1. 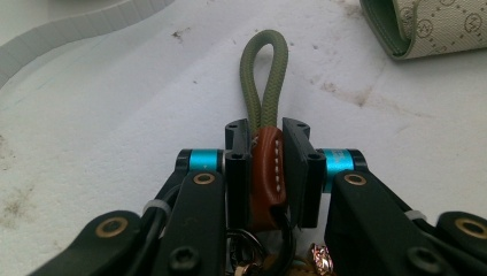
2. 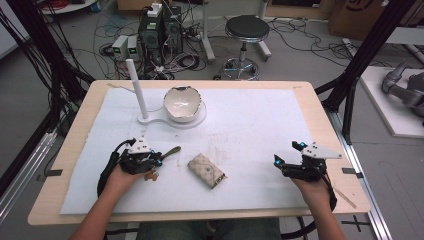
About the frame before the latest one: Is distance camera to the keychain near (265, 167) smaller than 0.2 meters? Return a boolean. true
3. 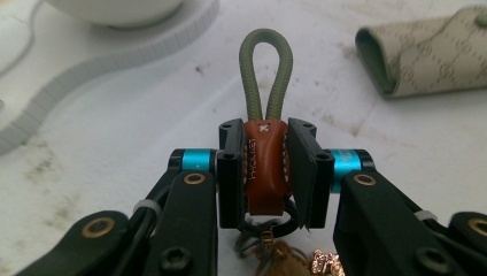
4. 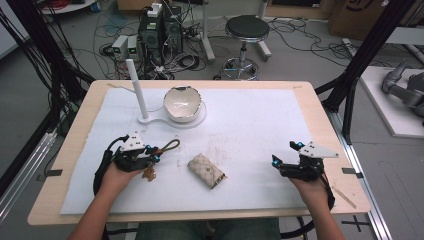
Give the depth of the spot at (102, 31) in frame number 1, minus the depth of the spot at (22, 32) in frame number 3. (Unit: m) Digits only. -0.05
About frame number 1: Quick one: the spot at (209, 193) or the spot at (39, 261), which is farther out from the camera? spot at (39, 261)
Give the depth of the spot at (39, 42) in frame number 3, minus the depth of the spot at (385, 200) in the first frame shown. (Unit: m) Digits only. 0.14
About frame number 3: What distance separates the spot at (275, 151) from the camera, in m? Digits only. 0.10
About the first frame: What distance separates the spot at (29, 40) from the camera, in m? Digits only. 0.16
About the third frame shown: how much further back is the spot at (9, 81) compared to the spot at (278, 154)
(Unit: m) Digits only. 0.08
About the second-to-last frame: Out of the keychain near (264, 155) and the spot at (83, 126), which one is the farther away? spot at (83, 126)
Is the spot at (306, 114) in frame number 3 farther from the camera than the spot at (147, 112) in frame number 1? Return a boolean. true
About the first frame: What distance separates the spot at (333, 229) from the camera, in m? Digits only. 0.07
